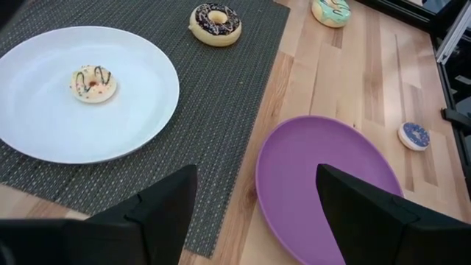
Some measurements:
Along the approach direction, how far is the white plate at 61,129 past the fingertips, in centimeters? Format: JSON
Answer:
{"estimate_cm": 14.5}
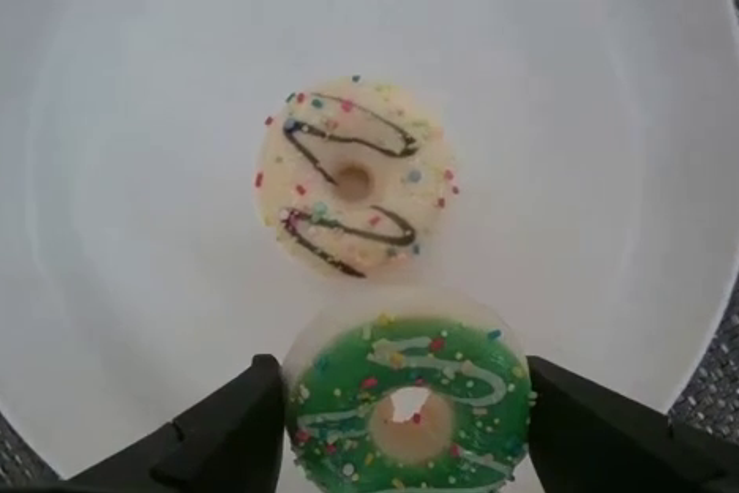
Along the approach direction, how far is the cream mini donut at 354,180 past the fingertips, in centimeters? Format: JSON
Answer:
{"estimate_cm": 2.4}
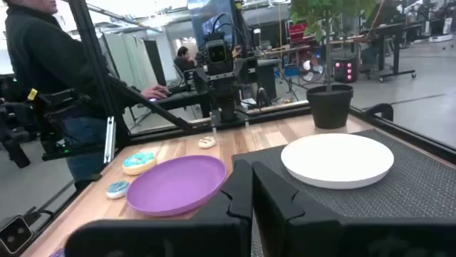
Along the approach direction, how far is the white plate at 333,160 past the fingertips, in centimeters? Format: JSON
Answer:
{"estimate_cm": 30.5}
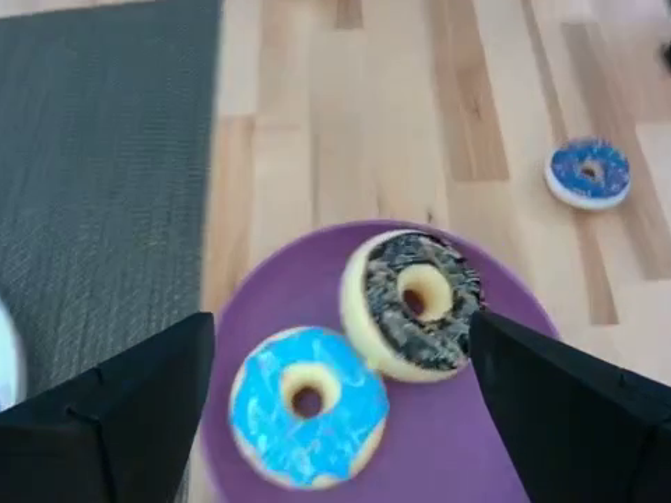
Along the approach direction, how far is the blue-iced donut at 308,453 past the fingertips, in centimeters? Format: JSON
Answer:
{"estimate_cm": 7.8}
